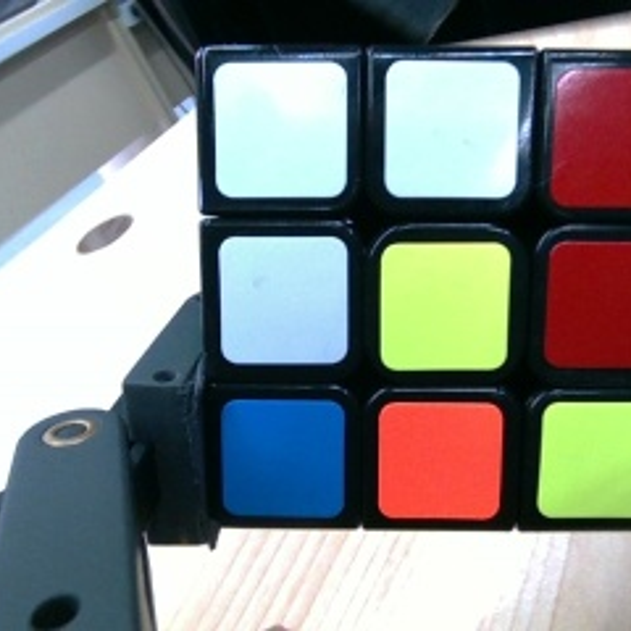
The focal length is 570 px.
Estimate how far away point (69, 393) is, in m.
0.297
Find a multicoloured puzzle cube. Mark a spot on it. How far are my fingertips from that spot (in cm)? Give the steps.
Where the fingertips would meet: at (407, 325), depth ≈ 11.2 cm
Multicoloured puzzle cube: at (448, 190), depth ≈ 7.0 cm
Ahead = object depth - fingertip depth = 7.0 - 11.2 = -4.2 cm
Right of the fingertips ≈ 0.1 cm
Down from the fingertips ≈ -1.7 cm
Straight-line distance = √(ahead² + right² + down²) = √((-4.2)² + 0.1² + (-1.7)²) = 4.5 cm
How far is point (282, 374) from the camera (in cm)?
7.5
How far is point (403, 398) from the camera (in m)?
0.074
